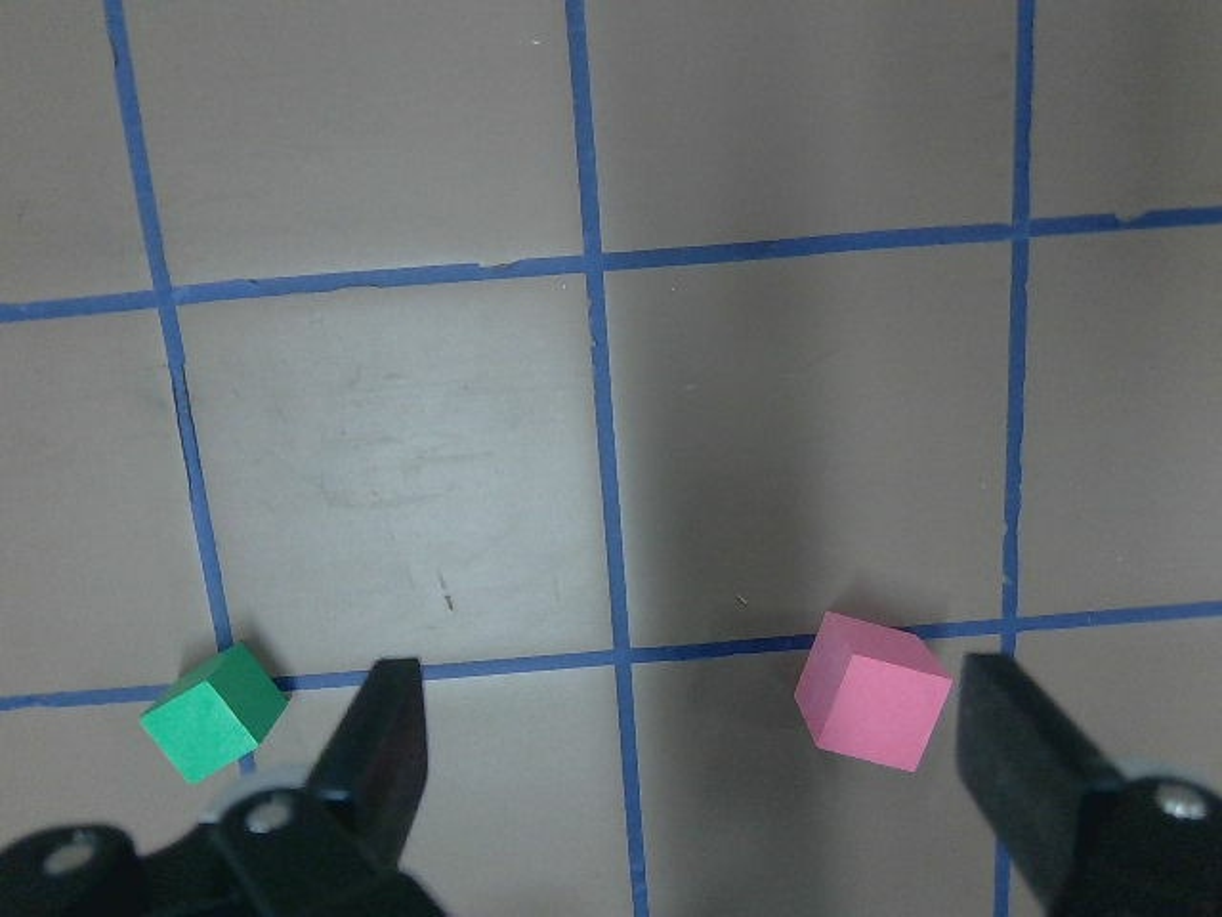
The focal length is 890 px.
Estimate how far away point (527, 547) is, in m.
0.529
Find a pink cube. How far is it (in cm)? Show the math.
Pixel: (871, 692)
Edge pixels: (805, 670), (939, 715)
Size in the image = √((939 - 805)² + (715 - 670)²) = 141 px
Real size ≈ 7.8 cm
Depth = focal length × real size / size in the image = 890 × 7.8 / 141 = 49.2 cm
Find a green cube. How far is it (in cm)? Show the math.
Pixel: (222, 707)
Edge pixels: (186, 676), (245, 751)
Size in the image = √((245 - 186)² + (751 - 676)²) = 95 px
Real size ≈ 5.4 cm
Depth = focal length × real size / size in the image = 890 × 5.4 / 95 = 50.6 cm
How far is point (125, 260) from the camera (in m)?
0.486
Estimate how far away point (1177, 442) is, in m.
0.526
